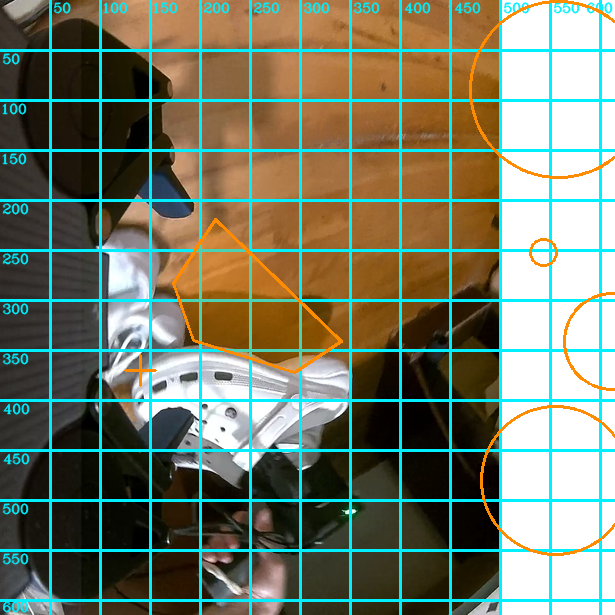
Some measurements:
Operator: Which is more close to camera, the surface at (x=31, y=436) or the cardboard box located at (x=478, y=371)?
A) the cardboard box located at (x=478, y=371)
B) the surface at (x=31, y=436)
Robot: B
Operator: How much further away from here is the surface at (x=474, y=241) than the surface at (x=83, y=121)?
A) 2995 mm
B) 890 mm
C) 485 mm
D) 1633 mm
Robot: C
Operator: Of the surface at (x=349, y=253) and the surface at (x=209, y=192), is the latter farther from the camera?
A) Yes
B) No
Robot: B
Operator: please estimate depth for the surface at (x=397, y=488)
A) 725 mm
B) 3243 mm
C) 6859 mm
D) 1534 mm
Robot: A
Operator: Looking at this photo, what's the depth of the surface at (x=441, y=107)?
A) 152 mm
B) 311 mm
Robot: B
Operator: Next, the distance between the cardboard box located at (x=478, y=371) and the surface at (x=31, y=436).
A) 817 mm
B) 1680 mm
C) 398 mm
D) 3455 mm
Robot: A
